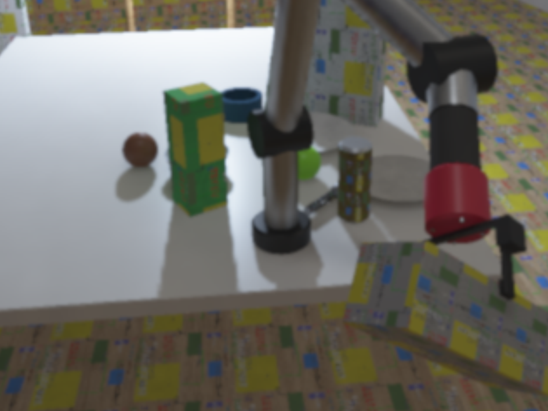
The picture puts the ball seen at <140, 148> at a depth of 127.1 cm.
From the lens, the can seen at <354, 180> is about 108.2 cm away.
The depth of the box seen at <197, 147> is 110.2 cm.
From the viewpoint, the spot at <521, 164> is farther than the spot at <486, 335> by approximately 203.7 cm.
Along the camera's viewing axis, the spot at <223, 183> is 116.1 cm out.
